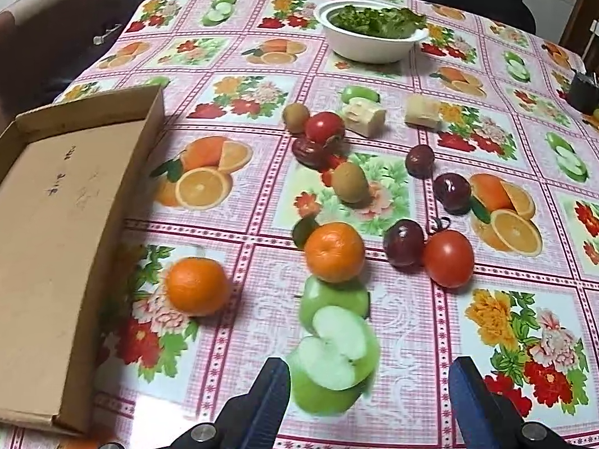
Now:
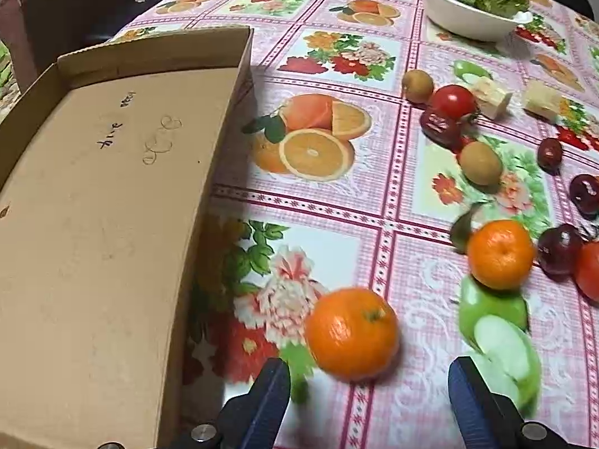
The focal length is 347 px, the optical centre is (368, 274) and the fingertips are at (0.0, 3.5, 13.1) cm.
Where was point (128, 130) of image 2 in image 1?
[69, 179]
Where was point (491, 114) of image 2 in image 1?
[364, 132]
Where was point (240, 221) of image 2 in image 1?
[142, 246]
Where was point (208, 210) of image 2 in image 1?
[119, 240]
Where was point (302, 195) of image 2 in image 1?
[187, 222]
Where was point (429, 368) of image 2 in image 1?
[269, 350]
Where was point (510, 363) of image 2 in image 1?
[347, 346]
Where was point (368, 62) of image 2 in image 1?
[262, 101]
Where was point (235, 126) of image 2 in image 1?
[145, 172]
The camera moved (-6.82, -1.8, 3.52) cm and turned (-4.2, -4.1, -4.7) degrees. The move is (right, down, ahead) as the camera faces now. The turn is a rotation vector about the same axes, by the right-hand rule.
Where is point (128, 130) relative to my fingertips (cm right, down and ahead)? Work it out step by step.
In image 1: (69, 179)
Lens distortion: too large to triangulate
Depth by eye ≈ 18.1 cm
Right of the camera ≈ -16.5 cm
Down from the camera ≈ -10.0 cm
From the fingertips = (right, down, depth) - fingertips = (-16.5, -10.0, 18.1) - (0.0, 3.5, 13.1) = (-16.5, -13.5, 5.0) cm
Between the fingers? no
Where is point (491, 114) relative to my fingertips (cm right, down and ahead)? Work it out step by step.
In image 1: (364, 132)
Lens distortion: too large to triangulate
Depth by eye ≈ 23.8 cm
Right of the camera ≈ 9.6 cm
Down from the camera ≈ -12.5 cm
From the fingertips = (right, down, depth) - fingertips = (9.6, -12.5, 23.8) - (0.0, 3.5, 13.1) = (9.6, -16.0, 10.7) cm
Between the fingers? no
